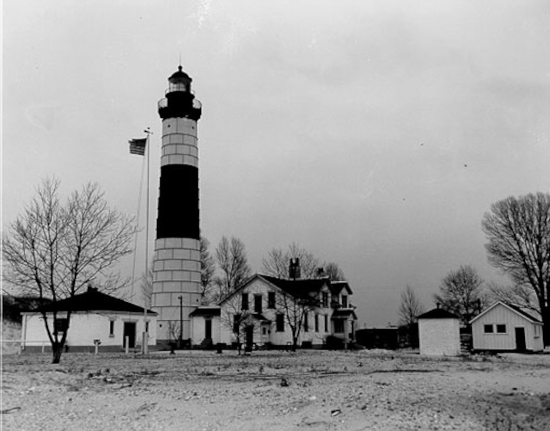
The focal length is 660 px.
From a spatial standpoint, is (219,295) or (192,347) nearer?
(192,347)

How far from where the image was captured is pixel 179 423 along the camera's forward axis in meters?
12.7

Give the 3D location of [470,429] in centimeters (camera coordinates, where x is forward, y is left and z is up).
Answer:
(1207, -361, -394)

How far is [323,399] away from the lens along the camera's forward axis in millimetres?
14094

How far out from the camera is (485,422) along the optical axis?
41.2 feet

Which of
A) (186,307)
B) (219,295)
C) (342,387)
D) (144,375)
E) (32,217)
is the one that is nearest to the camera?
(342,387)

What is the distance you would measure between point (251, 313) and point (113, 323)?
1201 cm

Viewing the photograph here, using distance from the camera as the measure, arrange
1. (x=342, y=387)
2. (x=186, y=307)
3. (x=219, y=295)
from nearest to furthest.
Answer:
(x=342, y=387) < (x=186, y=307) < (x=219, y=295)

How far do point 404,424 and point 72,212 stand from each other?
1808cm

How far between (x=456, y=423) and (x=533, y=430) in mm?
1432

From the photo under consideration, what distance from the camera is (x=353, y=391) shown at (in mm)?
15172

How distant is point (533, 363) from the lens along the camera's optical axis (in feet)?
90.4

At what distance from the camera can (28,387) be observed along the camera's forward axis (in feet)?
53.0

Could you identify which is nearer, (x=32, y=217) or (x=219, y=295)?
(x=32, y=217)

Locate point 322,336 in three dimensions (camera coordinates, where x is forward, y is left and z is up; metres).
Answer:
(56.50, -4.06, -10.44)

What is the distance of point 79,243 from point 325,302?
34.4 metres

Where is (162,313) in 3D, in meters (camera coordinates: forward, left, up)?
(52.81, 9.04, -7.86)

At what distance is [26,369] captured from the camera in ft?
68.9

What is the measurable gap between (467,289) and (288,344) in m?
26.6

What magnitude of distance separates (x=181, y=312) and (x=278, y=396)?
125 feet

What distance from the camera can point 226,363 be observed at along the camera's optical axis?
26203mm

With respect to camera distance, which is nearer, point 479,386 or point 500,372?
point 479,386

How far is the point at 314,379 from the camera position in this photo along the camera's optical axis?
18.1m
